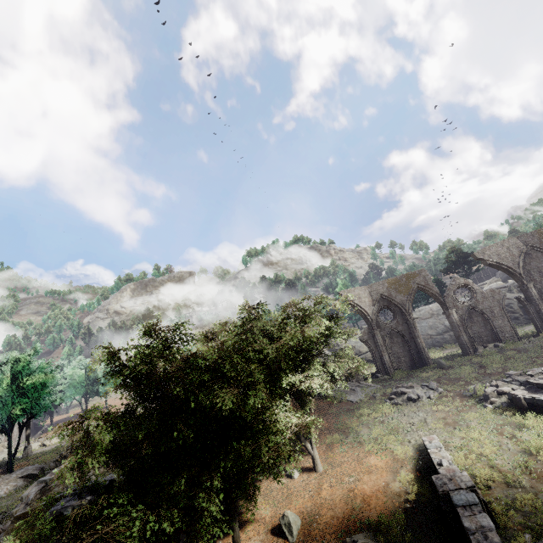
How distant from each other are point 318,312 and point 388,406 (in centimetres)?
1052

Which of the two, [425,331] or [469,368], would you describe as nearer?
[469,368]

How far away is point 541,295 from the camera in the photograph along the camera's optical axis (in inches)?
1072

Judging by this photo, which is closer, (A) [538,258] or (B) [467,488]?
(B) [467,488]

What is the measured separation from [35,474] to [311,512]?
2408 centimetres

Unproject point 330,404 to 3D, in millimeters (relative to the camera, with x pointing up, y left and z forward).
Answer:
(-11844, -5260, 24219)

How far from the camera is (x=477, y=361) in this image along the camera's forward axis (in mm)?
24156

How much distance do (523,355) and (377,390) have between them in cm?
1212

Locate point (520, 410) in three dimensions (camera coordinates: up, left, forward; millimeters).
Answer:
(-8035, -14424, 15727)

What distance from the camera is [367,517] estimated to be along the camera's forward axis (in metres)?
11.5

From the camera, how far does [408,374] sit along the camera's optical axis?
2677cm

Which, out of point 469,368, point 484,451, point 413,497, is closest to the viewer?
point 413,497

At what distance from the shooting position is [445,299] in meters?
29.0

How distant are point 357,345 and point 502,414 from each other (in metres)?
28.6

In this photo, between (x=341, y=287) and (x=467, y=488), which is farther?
(x=341, y=287)

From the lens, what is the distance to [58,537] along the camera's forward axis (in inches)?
288

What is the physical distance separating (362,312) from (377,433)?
47.2ft

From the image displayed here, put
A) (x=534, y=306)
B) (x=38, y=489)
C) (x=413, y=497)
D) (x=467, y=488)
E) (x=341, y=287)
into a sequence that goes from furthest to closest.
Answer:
(x=341, y=287), (x=534, y=306), (x=38, y=489), (x=413, y=497), (x=467, y=488)

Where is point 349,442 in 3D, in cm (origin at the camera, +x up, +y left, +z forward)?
(-1089, -500, 1730)

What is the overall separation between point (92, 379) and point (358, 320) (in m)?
54.4

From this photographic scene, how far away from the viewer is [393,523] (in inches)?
409

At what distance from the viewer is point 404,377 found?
1030 inches

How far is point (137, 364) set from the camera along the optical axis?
896 centimetres
